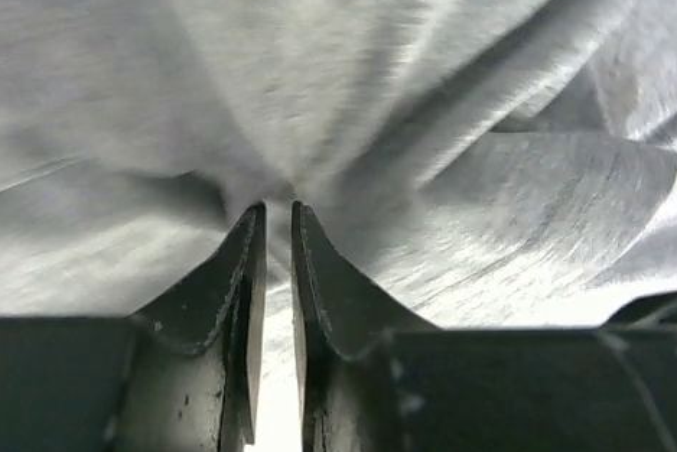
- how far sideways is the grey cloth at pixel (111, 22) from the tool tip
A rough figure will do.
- 3 centimeters to the left.
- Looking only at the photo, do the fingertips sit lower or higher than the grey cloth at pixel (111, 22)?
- Lower.
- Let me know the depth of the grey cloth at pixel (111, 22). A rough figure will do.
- Approximately 11 centimeters.
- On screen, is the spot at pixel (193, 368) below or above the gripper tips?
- Below.
